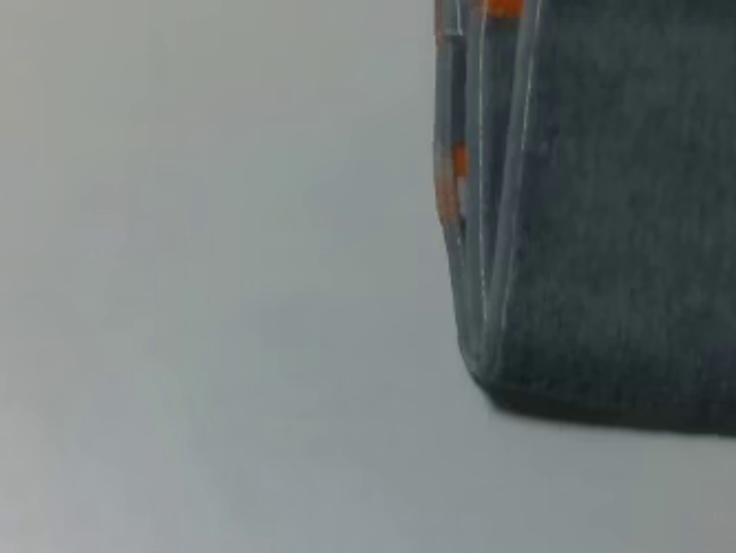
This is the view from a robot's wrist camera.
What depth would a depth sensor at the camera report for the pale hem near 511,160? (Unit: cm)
40.8 cm
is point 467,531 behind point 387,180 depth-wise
no
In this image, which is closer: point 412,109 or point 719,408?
point 719,408
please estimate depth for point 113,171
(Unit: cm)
42.4 cm
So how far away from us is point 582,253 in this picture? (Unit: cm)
38.7 cm
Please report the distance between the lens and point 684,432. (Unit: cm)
37.8 cm
